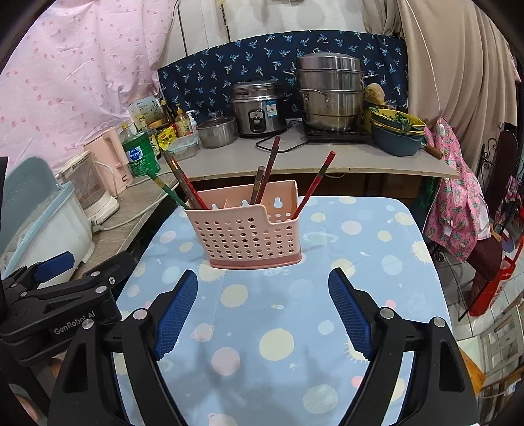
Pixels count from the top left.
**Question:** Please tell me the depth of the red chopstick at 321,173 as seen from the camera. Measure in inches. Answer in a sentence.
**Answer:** The red chopstick at 321,173 sits 10.6 in from the camera.

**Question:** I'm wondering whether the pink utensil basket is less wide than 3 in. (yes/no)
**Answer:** no

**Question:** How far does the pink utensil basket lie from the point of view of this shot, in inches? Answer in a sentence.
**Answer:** The estimated depth of the pink utensil basket from the camera is 13.1 in.

